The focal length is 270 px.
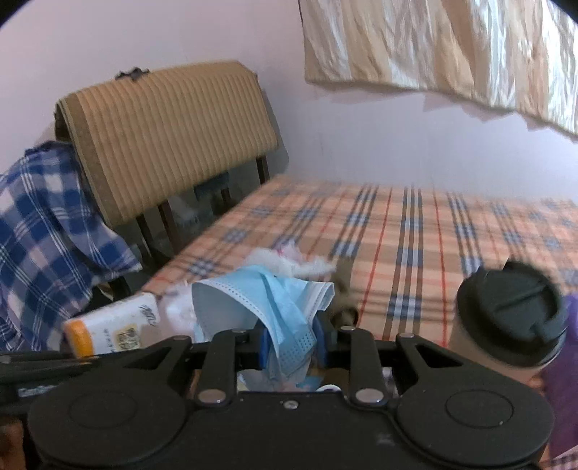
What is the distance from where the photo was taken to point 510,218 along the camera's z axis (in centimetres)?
39.8

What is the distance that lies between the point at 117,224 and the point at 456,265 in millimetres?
825

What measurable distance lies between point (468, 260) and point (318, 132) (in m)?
0.97

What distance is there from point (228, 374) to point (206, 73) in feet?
3.43

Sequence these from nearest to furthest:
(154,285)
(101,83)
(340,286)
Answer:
(340,286) < (154,285) < (101,83)

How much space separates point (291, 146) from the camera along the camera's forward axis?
1.22m

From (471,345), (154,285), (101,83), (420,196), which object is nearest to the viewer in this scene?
(471,345)

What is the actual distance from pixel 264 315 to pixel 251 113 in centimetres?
101.1

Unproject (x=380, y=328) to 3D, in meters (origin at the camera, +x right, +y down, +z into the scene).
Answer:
(0.097, 0.080, 0.272)

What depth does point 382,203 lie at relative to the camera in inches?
20.11

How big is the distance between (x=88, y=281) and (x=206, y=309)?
0.72 m

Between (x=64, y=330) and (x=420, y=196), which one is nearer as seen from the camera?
(x=64, y=330)

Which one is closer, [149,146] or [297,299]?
[297,299]

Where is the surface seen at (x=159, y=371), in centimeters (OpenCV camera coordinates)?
(-3.6, 3.3, 6.3)

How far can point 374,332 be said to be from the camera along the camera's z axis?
0.884ft

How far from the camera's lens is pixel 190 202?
151.9 cm

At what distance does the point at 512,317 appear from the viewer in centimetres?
10.9

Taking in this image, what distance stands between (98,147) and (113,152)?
52mm

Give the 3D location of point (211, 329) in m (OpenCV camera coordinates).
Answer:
(-0.042, 0.040, 0.135)

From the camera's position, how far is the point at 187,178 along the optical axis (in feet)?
2.67

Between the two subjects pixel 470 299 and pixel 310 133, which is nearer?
pixel 470 299

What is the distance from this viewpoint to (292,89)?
3.429ft

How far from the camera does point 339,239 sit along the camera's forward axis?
0.42 m
